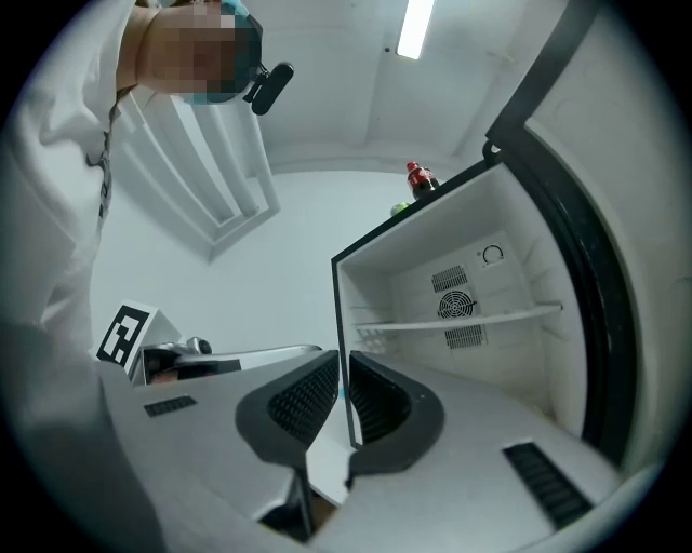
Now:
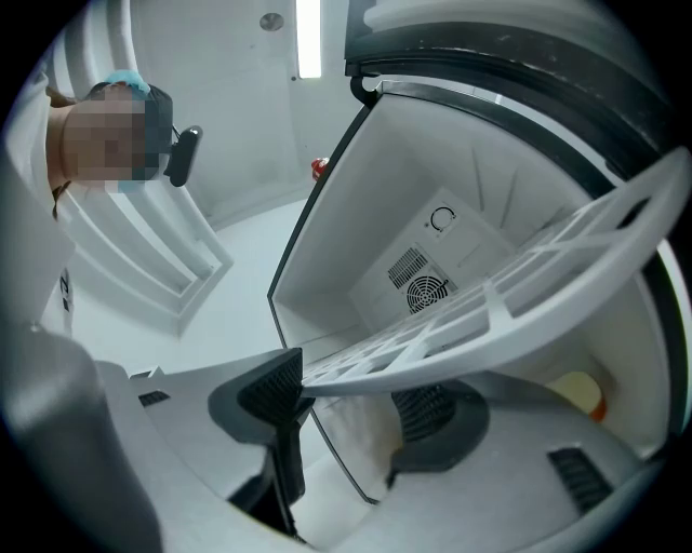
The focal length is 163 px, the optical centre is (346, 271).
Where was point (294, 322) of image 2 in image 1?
[350, 288]
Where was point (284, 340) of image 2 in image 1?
[339, 302]
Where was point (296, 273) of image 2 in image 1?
[371, 253]
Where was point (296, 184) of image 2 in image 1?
[357, 151]
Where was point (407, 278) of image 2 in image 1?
[446, 287]
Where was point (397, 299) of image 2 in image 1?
[431, 300]
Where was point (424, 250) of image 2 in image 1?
[468, 271]
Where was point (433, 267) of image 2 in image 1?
[470, 287]
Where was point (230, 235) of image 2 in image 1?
[283, 183]
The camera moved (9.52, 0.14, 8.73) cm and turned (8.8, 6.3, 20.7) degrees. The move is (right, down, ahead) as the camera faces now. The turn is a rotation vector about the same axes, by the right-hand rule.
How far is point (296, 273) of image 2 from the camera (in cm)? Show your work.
Same point in image 1: (371, 253)
Lens distortion: small
Corrected for the turn = (371, 253) rotated by (-8.8, -6.3, -20.7) degrees = (350, 273)
Shift in x = 350 − 296 = 54 px
Pixels from centre = 350 − 346 = 4 px
Depth = (focal length × move right − pixels from centre × move ahead) / shift = (163 × 9.52 − 4 × 8.73) / 54 = (1551.76 − 34.92) / 54 = 1516.84 / 54 = 28.1 cm
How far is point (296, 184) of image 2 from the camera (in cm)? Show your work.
Same point in image 1: (357, 151)
Lens distortion: too large to triangulate
Depth ≈ 197.8 cm
